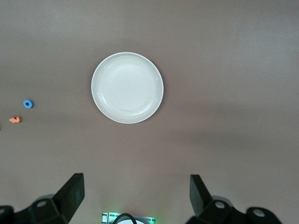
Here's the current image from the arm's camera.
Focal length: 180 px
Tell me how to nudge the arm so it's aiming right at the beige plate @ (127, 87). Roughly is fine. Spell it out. Two inches left, three inches up
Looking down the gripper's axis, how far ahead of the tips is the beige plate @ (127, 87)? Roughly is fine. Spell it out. Fourteen inches
